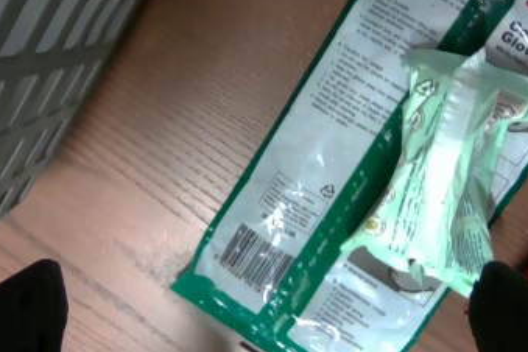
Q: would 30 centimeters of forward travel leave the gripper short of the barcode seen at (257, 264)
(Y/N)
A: N.
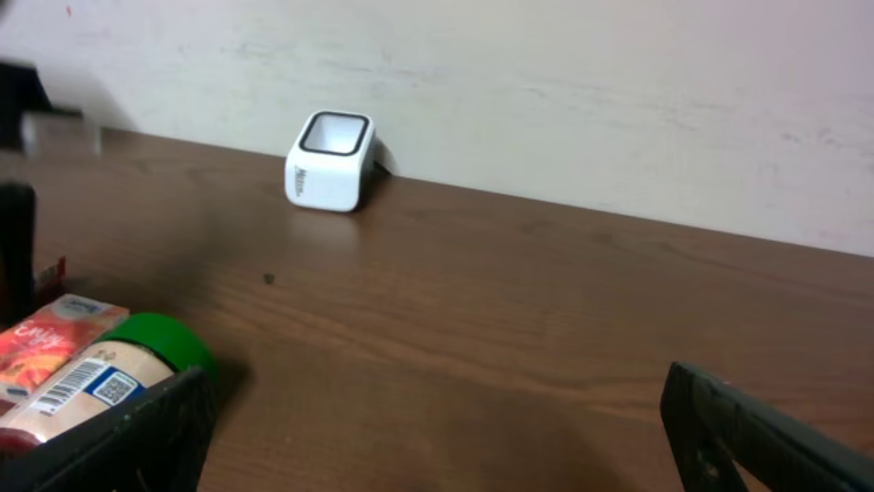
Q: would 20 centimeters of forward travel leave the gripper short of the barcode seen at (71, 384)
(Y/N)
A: N.
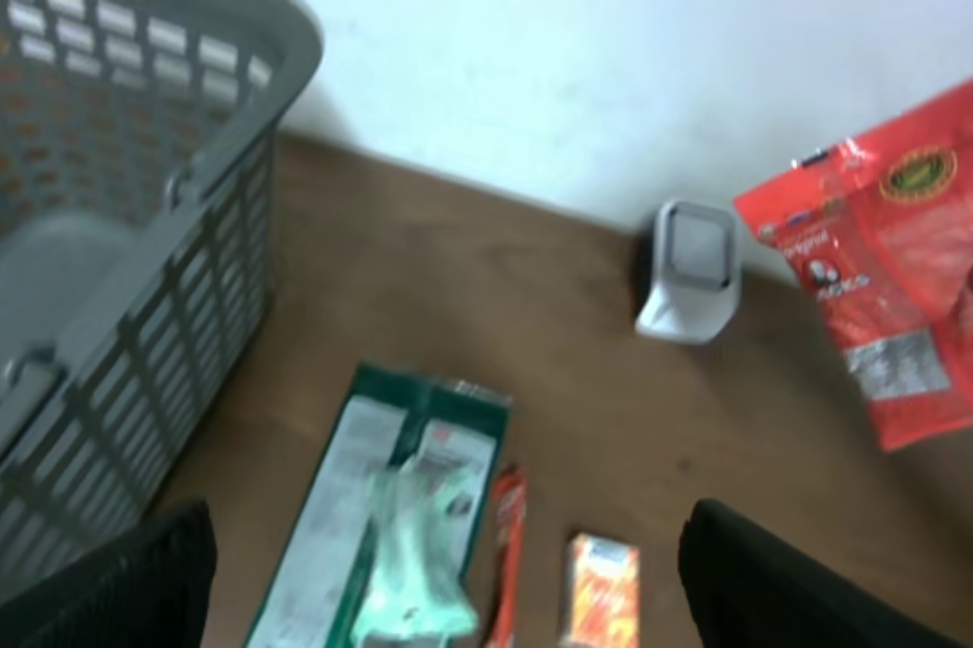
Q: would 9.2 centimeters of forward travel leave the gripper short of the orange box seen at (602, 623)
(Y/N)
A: Y.
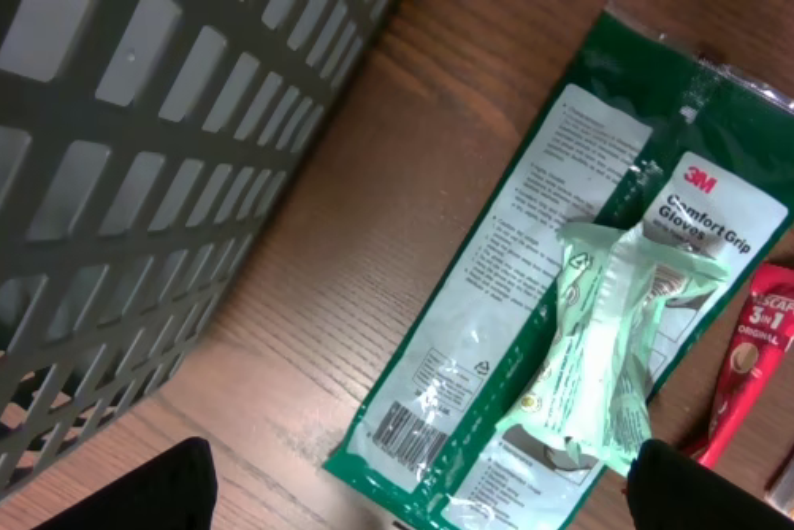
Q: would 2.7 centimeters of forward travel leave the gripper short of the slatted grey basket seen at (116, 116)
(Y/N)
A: Y.
